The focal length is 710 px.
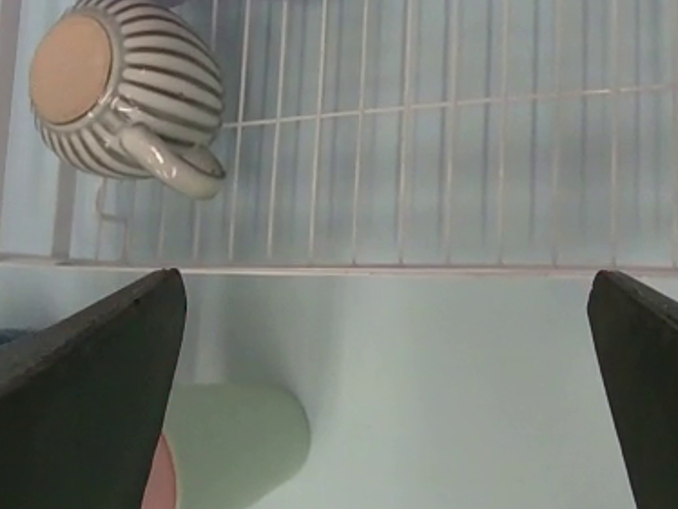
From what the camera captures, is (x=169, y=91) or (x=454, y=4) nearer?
(x=169, y=91)

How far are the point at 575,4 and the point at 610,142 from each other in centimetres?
7.7

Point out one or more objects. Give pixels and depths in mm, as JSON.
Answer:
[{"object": "green cup", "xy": [229, 466], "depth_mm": 341}]

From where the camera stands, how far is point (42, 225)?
550 mm

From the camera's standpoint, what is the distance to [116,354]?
119mm

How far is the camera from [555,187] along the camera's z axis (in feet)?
1.179

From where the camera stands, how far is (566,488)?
1.152 ft

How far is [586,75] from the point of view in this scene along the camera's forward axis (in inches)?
13.92

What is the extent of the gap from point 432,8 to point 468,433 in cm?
23.9

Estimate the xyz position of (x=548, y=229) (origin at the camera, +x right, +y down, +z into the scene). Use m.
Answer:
(0.109, -0.013, 0.360)

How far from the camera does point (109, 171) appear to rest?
0.387 metres

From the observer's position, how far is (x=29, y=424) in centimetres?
9.2

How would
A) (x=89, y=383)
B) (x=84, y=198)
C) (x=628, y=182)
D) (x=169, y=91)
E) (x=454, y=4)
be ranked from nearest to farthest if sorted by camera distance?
(x=89, y=383), (x=628, y=182), (x=169, y=91), (x=454, y=4), (x=84, y=198)

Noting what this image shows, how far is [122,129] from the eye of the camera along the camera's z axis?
0.362m

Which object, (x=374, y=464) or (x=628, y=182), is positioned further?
(x=374, y=464)

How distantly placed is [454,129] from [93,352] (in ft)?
1.013

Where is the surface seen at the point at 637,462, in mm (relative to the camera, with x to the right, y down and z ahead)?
(52, 37, 123)
